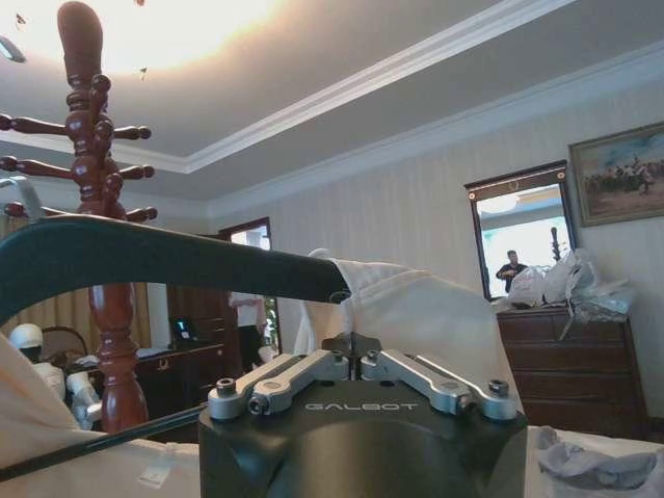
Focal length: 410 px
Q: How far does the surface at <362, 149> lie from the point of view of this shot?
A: ~13.0 feet
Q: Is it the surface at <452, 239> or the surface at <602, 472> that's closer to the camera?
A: the surface at <602, 472>
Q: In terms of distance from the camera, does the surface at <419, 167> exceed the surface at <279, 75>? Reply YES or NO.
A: YES
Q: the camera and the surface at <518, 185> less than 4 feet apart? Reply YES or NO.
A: NO
